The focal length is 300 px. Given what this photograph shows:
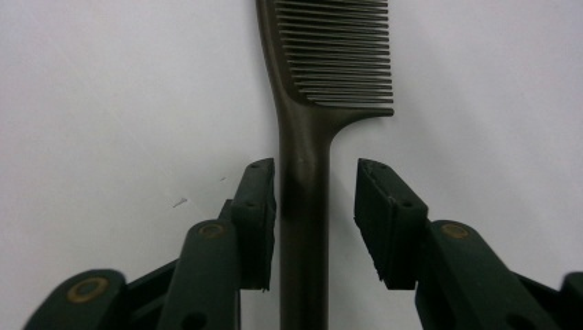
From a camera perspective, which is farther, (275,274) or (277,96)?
(275,274)

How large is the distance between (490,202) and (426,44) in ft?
0.246

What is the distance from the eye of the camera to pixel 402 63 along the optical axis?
0.123 metres

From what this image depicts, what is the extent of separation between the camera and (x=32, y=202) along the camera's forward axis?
115 millimetres

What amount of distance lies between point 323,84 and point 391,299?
99mm

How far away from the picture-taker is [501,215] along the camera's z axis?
13.4 cm

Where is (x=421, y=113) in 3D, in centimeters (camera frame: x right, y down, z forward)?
(5.5, -2.1, 12.6)

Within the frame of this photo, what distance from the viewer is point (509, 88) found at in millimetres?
128

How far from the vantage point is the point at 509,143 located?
0.131 meters

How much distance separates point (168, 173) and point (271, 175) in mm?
53

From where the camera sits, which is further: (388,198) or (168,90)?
(168,90)

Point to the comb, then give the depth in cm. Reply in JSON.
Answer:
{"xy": [303, 138], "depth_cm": 9.2}

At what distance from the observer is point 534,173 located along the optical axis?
0.437 feet

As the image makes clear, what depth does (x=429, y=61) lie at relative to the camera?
12.4 cm

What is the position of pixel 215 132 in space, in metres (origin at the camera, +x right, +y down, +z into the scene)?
(-0.030, -0.013, 0.119)

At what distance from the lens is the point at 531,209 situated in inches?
5.30

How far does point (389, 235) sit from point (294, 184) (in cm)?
3.3

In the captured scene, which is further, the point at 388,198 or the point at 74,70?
the point at 74,70
